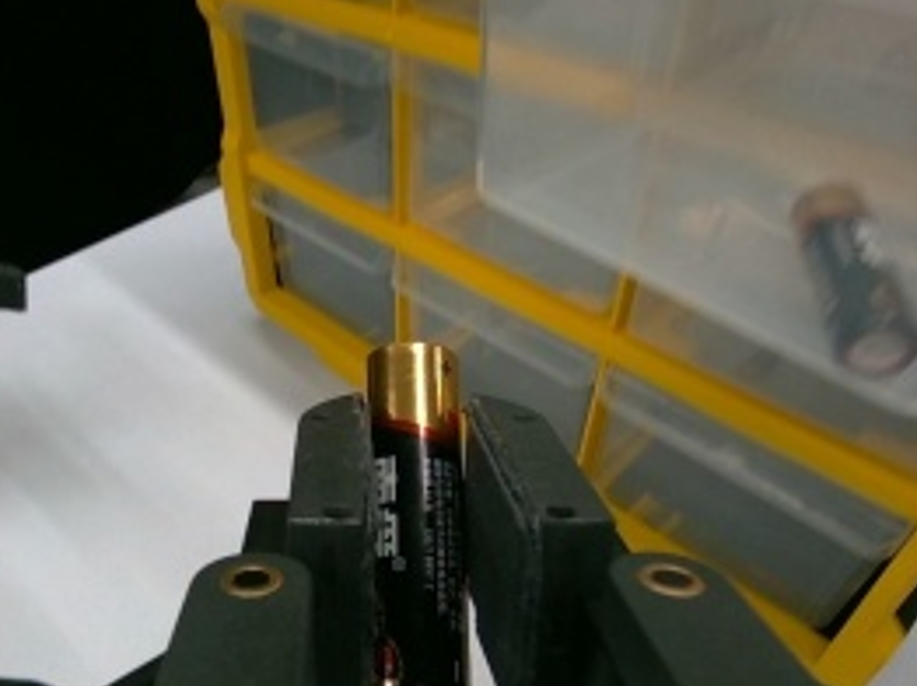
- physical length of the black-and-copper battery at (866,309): 4 centimetres
